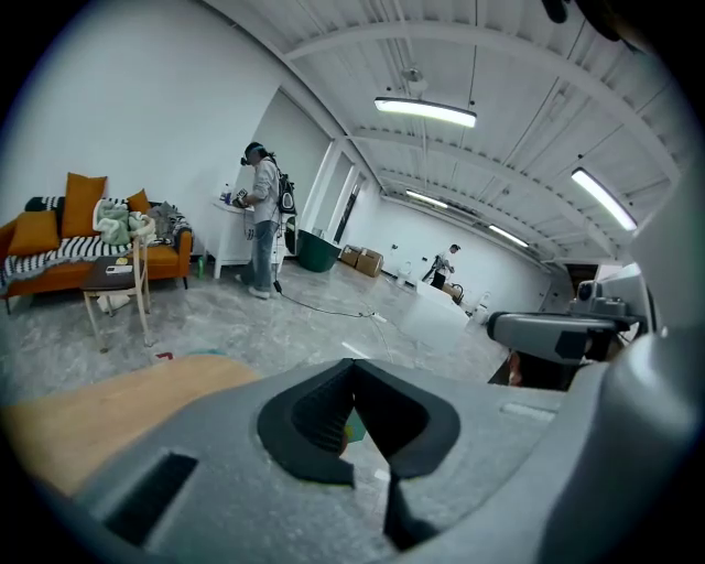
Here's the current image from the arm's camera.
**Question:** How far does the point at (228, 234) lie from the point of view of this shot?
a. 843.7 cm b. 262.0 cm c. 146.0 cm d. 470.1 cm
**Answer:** c

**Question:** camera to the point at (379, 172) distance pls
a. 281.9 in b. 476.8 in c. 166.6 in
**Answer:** c

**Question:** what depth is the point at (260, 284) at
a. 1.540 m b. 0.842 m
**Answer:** a

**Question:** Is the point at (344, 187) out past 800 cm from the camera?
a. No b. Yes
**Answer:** a

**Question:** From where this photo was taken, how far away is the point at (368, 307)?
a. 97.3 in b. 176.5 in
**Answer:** a

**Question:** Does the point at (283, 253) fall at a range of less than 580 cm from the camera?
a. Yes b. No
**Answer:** a

